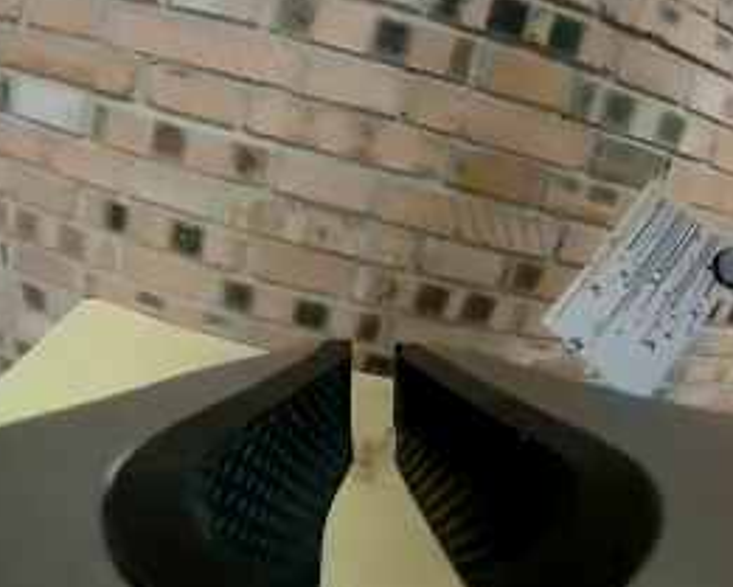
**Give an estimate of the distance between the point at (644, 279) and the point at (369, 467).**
34.9 centimetres

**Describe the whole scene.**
Two dark gripper fingers with textured inner surfaces reach in from the bottom of the view, over a pale yellow surface. Behind them is a wall of reddish-tan bricks with scattered dark square ends. A white sheet with dark markings is on the right, next to a dark rounded object at the edge of the view.

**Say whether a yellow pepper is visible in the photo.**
No, there is no yellow pepper in view.

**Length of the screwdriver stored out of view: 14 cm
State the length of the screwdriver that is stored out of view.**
The screwdriver is 14 cm long.

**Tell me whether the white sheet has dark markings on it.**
Yes, the white sheet has dark markings on it.

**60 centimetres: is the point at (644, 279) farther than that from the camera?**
no

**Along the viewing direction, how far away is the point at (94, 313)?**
54.4 centimetres

